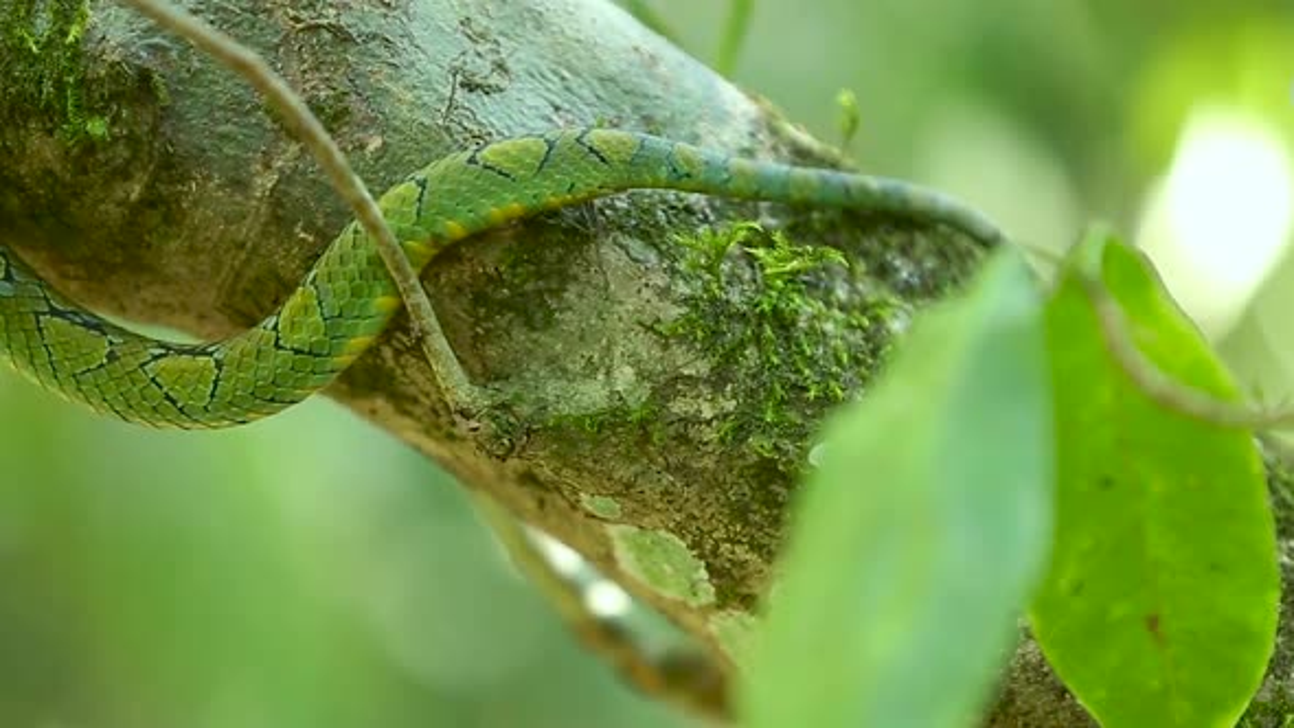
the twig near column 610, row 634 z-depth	57.1 cm
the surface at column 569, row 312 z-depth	40.5 cm
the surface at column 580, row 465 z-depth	40.7 cm
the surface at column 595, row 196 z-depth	41.2 cm
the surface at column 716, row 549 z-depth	41.3 cm
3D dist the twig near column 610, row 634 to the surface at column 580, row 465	17.2 cm
